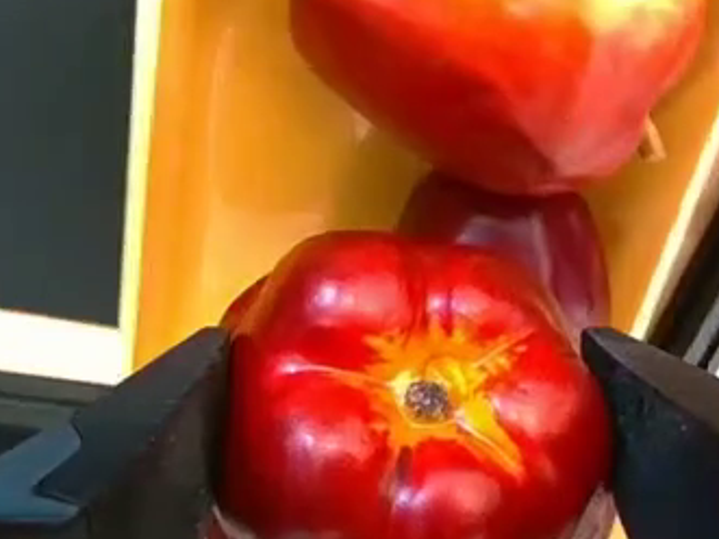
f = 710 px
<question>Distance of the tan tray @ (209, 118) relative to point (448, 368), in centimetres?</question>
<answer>The estimated distance from the tan tray @ (209, 118) to point (448, 368) is 11.9 cm.</answer>
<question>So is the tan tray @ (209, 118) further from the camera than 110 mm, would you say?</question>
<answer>Yes</answer>
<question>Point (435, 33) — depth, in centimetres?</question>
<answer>In this image, the depth of point (435, 33) is roughly 13.2 cm.</answer>
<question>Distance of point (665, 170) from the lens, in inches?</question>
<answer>Measured from the camera, point (665, 170) is 6.8 in away.</answer>
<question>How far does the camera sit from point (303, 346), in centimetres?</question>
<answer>Point (303, 346) is at a depth of 9.4 cm.</answer>
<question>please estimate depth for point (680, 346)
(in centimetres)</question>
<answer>In camera coordinates, point (680, 346) has a depth of 27.2 cm.</answer>
